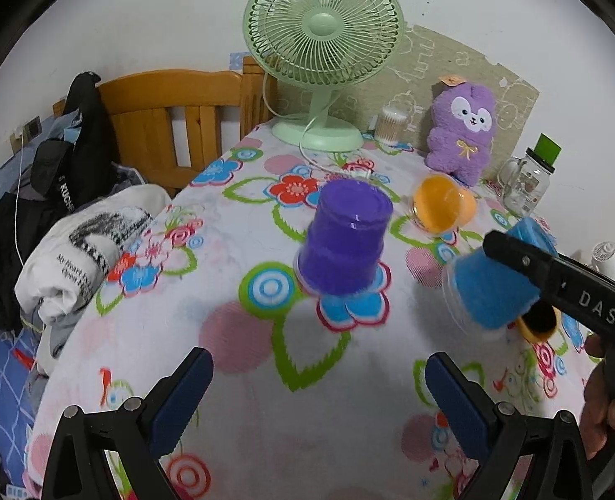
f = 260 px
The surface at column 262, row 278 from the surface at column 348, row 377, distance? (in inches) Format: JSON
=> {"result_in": 4.3}
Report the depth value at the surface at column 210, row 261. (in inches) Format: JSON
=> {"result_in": 8.7}
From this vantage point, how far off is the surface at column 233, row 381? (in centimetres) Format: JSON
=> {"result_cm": 15.2}
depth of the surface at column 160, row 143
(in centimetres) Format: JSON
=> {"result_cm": 61.7}
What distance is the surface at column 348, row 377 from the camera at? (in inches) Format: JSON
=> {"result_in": 6.5}
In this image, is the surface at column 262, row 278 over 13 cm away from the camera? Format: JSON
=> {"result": true}
